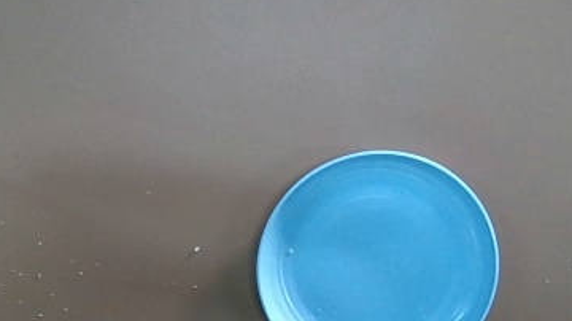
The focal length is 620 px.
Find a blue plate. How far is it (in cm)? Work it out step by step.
Location: (378, 261)
Endpoints: (258, 266), (498, 266)
Apparent size = 498 - 258 = 240 px
Physical size ≈ 19.9 cm
Depth = focal length × physical size / apparent size = 620 × 19.9 / 240 = 51.4 cm
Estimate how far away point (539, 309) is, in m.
0.540
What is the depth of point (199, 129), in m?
0.514
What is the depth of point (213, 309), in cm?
53.9
